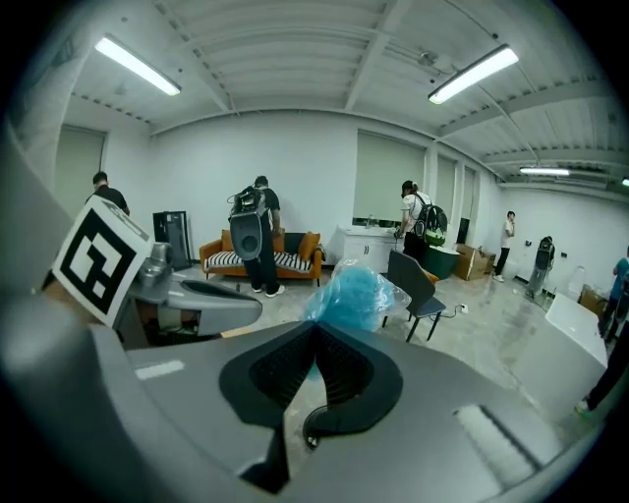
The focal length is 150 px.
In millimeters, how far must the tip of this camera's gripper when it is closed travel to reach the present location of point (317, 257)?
1717

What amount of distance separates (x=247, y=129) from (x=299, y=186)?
4.231 ft

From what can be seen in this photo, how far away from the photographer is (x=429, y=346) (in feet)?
3.191

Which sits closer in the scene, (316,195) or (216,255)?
(216,255)

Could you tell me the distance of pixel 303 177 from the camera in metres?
2.146

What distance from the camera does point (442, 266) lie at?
82.95 inches

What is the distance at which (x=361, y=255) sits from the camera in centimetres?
206.6

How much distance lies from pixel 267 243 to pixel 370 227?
1653mm

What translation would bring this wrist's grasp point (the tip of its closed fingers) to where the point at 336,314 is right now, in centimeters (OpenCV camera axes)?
(2.3, -0.3, 0.2)

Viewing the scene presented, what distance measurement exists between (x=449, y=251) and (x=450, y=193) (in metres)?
1.404

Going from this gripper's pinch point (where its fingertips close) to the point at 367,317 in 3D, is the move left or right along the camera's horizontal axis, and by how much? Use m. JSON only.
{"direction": "right", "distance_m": 0.048}

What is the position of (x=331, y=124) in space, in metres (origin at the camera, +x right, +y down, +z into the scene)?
(0.248, -1.988, 1.934)

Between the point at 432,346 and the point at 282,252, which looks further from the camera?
the point at 282,252

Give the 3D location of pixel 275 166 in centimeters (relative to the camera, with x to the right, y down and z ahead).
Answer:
(-61.8, -127.9, 206.6)

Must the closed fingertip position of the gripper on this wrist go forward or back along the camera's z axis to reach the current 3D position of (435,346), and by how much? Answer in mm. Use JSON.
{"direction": "forward", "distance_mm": 856}

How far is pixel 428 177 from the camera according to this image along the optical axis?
90.07 inches

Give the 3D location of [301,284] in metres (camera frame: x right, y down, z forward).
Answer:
(-0.207, 0.487, 2.048)

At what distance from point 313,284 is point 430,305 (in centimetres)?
145.8

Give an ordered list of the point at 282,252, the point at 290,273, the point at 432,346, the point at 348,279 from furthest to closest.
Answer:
the point at 282,252 > the point at 290,273 > the point at 432,346 > the point at 348,279

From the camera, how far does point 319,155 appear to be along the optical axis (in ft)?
6.798

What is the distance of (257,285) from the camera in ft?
5.743

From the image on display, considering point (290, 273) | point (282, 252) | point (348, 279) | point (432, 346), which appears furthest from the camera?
point (282, 252)

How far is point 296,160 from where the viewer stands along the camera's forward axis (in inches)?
81.36

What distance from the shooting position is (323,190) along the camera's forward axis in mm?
2225

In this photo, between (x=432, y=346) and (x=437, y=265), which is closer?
(x=432, y=346)

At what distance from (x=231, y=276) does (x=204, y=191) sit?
1.499 metres

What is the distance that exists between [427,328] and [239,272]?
226.7 centimetres
